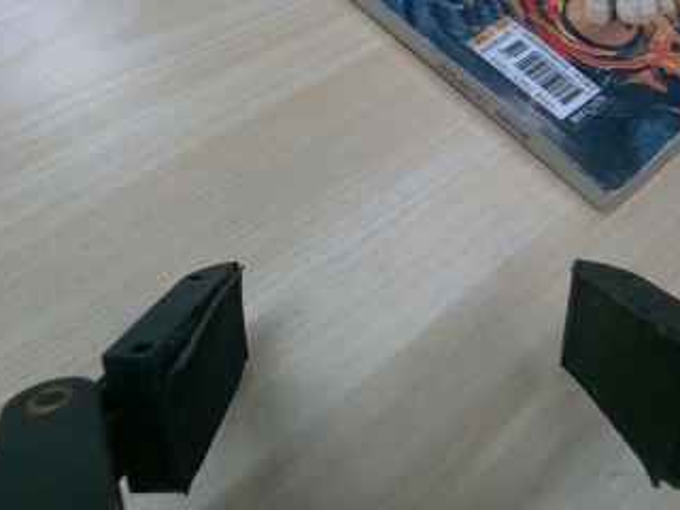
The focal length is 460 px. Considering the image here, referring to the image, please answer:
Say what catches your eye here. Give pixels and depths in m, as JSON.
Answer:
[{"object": "barcode label", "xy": [545, 81], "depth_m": 0.137}]

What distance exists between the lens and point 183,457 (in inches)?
2.64

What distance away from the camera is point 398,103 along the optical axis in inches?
5.67

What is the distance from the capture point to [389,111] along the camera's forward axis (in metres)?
0.143

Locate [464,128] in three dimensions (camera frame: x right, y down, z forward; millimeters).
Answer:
(38, -39, 140)

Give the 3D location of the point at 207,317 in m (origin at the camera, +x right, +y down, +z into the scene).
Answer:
(-0.021, 0.010, 0.076)

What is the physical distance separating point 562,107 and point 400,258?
0.224ft

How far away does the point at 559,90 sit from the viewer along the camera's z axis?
0.445 ft

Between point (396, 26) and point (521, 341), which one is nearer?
point (521, 341)

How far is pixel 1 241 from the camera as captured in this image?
0.411 feet

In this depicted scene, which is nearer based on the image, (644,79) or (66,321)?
(66,321)

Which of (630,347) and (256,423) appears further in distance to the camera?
(256,423)

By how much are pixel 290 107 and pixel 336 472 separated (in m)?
0.103

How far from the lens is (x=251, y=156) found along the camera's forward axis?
0.136 metres

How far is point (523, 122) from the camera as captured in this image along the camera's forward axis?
13.2 centimetres

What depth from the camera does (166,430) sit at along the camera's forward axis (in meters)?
0.064

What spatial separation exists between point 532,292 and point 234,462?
83 millimetres
